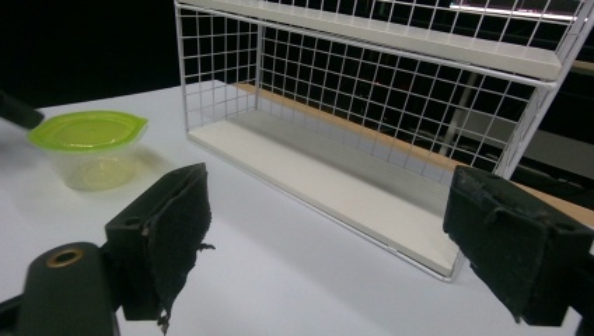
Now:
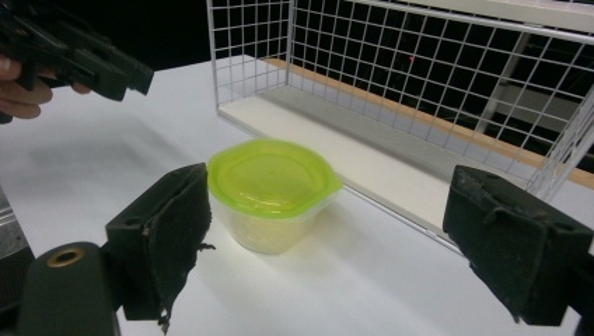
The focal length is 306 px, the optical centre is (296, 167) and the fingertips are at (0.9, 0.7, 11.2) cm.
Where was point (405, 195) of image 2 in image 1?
[368, 213]
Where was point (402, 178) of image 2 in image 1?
[366, 198]
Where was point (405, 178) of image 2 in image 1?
[368, 197]
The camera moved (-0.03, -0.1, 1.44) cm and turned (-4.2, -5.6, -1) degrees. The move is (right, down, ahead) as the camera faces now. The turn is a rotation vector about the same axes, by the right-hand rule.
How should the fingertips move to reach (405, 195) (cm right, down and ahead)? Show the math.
Match in image 1: (368, 213)
Lens distortion: small
Corrected for the turn = (368, 213) rotated by (4.2, 5.6, 1) degrees = (399, 193)
Shift in x = 399 - 405 = -6 px, too small to triangulate
Depth ≈ 32.2 cm
Right of the camera = (x - centre x) × depth / focal length = (405 - 296) × 32.2 / 306 = 11.5 cm
Down from the camera = (y - centre y) × depth / focal length = (195 - 167) × 32.2 / 306 = 2.9 cm
Offset = (right, down, depth) - fingertips = (11.5, 2.9, 32.2) - (0.9, 0.7, 11.2) = (10.6, 2.2, 21.0) cm
Between the fingers? no
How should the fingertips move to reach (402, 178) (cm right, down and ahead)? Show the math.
Match in image 1: (366, 198)
Lens distortion: small
Corrected for the turn = (366, 198) rotated by (4.2, 5.6, 1) degrees = (397, 177)
Shift in x = 397 - 402 = -5 px, too small to triangulate
Depth ≈ 34.6 cm
Right of the camera = (x - centre x) × depth / focal length = (402 - 296) × 34.6 / 306 = 12.0 cm
Down from the camera = (y - centre y) × depth / focal length = (178 - 167) × 34.6 / 306 = 1.2 cm
Offset = (right, down, depth) - fingertips = (12.0, 1.2, 34.6) - (0.9, 0.7, 11.2) = (11.1, 0.5, 23.4) cm
Between the fingers? no
